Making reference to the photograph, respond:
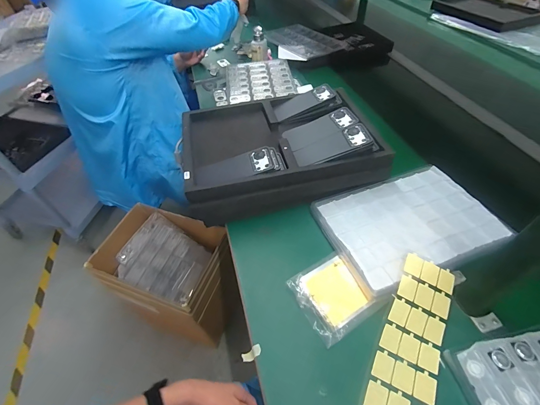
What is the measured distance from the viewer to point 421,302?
443 mm

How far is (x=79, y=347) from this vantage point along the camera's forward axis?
1162mm

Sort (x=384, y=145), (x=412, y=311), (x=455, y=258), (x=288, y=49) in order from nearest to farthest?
1. (x=412, y=311)
2. (x=455, y=258)
3. (x=384, y=145)
4. (x=288, y=49)

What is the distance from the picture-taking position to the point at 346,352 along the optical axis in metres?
0.417

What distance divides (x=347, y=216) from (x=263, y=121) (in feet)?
1.034

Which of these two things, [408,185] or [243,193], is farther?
[408,185]

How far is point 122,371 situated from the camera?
1109 millimetres

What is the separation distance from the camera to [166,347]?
115.9 centimetres

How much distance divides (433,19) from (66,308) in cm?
228.0

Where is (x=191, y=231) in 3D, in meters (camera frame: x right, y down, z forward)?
(-0.298, 0.109, 1.041)

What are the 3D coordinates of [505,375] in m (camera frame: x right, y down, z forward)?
(0.334, 0.245, 0.391)

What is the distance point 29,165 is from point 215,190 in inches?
44.83

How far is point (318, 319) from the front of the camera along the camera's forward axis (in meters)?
0.447

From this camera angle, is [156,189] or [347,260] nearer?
[347,260]

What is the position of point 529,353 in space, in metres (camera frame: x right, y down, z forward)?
(0.382, 0.223, 0.407)

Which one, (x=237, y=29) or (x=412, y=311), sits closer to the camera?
(x=412, y=311)

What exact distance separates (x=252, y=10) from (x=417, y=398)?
161.2 cm

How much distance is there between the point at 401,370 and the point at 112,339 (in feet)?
3.954

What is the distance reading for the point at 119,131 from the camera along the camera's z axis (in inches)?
35.29

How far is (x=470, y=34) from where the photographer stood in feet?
4.121

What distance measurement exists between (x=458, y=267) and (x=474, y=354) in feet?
0.467

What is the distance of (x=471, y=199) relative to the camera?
577mm

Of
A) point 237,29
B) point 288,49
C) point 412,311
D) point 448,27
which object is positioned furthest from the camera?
point 448,27
